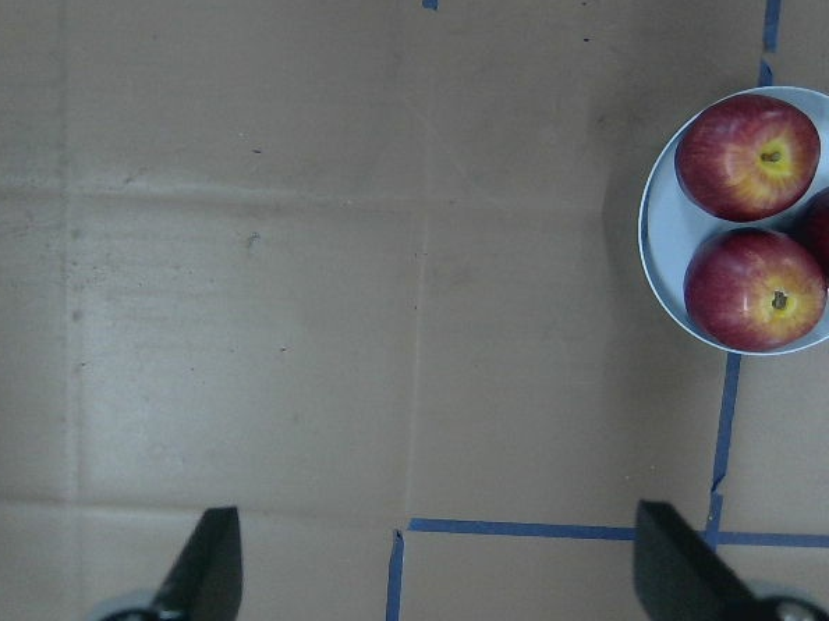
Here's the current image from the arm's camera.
### how far do the fingers have to go forward to get to the apple at 747,155
[m] Roughly is fine.
0.24 metres

### gripper has to go left to reach the apple at 747,155? Write 1 for yes and 0 for no.
0

### Where does the apple at 747,155 lie vertically with respect to the gripper's line of approach, according to the wrist camera, in m? Roughly is fine.
Up 0.11 metres

